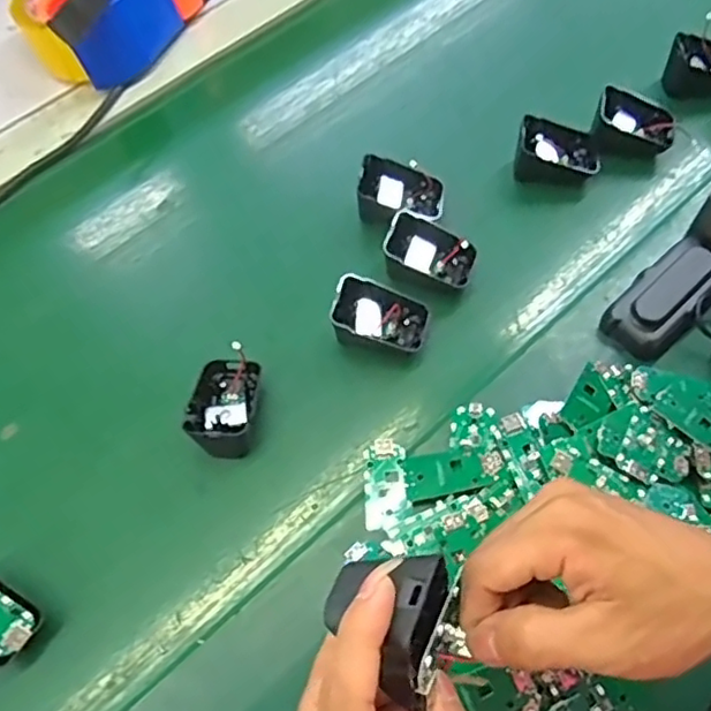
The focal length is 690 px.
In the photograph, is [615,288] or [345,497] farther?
[615,288]

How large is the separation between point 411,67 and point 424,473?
0.40 metres

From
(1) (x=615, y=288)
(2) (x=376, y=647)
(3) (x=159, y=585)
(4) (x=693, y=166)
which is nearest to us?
(2) (x=376, y=647)

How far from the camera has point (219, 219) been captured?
0.59 metres

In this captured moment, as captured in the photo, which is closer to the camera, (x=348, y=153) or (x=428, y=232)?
(x=428, y=232)

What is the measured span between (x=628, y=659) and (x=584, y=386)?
269 mm

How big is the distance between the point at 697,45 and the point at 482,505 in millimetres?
462

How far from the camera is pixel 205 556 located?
0.47 m

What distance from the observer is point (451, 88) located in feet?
2.13

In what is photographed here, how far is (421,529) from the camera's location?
0.43m

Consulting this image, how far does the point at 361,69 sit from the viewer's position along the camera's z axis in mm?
666

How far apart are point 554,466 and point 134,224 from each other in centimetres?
39.4

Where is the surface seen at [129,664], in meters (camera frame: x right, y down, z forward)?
(-0.141, 0.196, 0.429)

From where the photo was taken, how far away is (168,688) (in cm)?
40.7

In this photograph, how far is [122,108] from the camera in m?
0.68

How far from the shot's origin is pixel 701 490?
44.1 centimetres

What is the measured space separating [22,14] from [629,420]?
598 millimetres

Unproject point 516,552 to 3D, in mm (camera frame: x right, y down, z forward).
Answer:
(63, 77, 254)

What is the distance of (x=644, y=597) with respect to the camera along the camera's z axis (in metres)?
0.23

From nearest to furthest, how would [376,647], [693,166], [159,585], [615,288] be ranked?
[376,647]
[159,585]
[615,288]
[693,166]

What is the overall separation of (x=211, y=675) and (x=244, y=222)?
0.35m

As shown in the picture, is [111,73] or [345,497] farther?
[111,73]

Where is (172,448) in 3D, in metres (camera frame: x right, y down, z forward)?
(-0.131, 0.070, 0.508)
